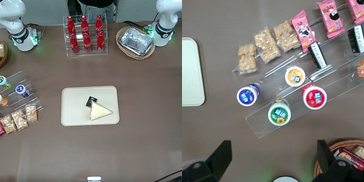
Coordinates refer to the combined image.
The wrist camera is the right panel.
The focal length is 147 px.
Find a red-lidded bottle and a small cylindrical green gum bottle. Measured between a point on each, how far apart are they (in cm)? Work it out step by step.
Red-lidded bottle: at (314, 97), depth ≈ 34.4 cm
Small cylindrical green gum bottle: at (280, 113), depth ≈ 35.3 cm
Offset across the image ≈ 9.1 cm
Depth offset = 35.3 − 34.4 = 0.9 cm
Total distance = √(offset across the image² + depth offset²) = √(9.1² + 0.9²) = 9.1 cm
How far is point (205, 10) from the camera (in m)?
0.534
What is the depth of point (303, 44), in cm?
48.3
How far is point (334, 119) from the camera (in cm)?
59.2
